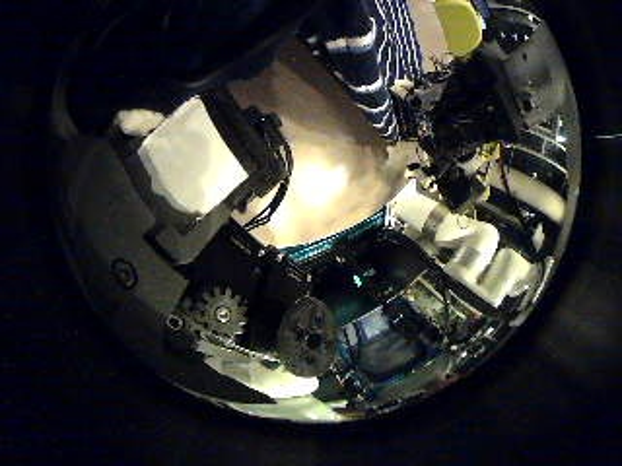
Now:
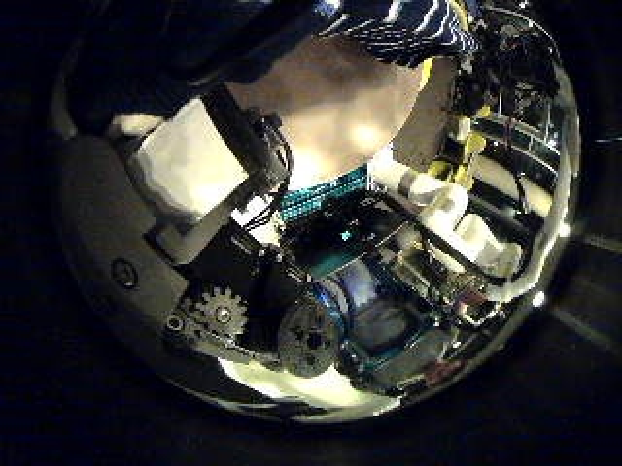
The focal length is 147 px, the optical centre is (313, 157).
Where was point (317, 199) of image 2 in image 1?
[327, 242]
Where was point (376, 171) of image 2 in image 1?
[396, 207]
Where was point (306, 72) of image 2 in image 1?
[306, 99]
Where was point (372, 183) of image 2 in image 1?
[391, 219]
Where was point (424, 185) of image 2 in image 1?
[452, 230]
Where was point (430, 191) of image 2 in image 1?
[457, 239]
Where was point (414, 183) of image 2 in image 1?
[441, 225]
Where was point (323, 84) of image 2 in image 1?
[332, 113]
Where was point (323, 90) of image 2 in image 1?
[332, 122]
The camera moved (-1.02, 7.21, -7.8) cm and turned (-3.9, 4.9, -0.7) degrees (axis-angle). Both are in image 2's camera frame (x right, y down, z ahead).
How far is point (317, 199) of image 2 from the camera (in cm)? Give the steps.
Match in image 1: (327, 242)
Lens distortion: too large to triangulate
Estimated depth ≈ 44.9 cm
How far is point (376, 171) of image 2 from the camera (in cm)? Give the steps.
Match in image 1: (396, 207)
Lens distortion: too large to triangulate
Estimated depth ≈ 48.7 cm
